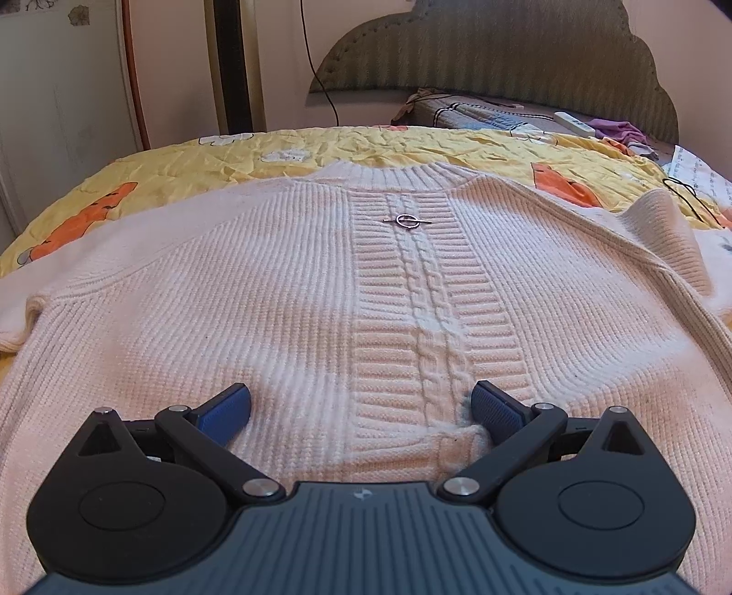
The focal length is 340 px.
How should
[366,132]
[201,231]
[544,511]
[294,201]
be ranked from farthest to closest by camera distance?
[366,132]
[294,201]
[201,231]
[544,511]

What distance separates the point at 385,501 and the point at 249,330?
13.7 centimetres

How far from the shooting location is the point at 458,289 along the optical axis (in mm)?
205

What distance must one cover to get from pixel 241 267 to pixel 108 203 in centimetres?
30.2

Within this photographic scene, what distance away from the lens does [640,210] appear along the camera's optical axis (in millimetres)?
256

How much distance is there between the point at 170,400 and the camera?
0.136 meters

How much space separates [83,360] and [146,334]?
46mm

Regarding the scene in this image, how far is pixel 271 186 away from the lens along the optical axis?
12.39 inches

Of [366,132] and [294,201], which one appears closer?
[294,201]

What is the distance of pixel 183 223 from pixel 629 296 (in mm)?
362

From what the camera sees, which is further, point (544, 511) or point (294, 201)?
point (294, 201)

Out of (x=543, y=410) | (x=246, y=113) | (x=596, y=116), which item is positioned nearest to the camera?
(x=543, y=410)

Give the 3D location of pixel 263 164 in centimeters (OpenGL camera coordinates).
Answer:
(-12.5, 17.7, -39.5)

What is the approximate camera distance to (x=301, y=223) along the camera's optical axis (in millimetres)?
266

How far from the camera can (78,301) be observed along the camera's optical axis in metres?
0.170

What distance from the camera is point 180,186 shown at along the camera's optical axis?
35.4cm

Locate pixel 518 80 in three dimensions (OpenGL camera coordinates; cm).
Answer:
(66.4, 95.4, -111.5)

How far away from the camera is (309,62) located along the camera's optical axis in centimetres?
104.3

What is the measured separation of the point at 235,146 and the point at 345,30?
906 mm

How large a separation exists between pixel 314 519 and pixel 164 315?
0.561 ft

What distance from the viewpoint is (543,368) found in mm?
153

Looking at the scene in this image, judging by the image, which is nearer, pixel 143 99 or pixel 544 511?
pixel 544 511

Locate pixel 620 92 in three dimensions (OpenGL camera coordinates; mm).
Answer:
(1299, 1072, -1097)
